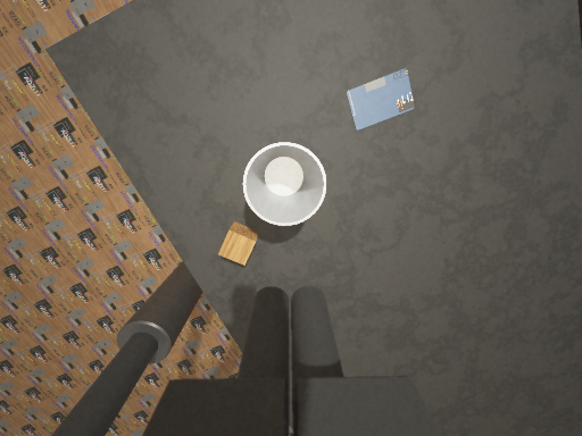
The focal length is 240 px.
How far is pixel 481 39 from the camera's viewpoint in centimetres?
31.3

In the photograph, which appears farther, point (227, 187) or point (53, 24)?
point (53, 24)

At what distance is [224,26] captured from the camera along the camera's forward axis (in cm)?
29.7

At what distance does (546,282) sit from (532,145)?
0.827 ft

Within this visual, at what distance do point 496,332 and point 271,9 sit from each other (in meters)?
0.652

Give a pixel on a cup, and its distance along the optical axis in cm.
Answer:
(284, 184), 35.1 cm

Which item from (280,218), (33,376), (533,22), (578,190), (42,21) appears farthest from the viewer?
(33,376)

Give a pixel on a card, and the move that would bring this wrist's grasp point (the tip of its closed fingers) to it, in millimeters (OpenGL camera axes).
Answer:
(381, 99), offset (126, 200, -233)

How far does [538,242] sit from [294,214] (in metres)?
0.433

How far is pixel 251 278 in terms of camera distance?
15.58 inches

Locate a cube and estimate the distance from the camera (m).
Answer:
(239, 243), 0.334 m

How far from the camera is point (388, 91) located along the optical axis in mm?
325

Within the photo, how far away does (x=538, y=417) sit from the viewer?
517 mm

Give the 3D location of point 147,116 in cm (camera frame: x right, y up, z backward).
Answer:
(-19.7, 13.9, -32.2)

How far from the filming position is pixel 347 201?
366 mm

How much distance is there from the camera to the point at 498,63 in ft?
1.055

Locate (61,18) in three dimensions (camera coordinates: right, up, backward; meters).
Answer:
(-1.008, 0.878, -1.034)

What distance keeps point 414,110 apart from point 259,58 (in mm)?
225

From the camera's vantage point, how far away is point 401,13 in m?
0.301
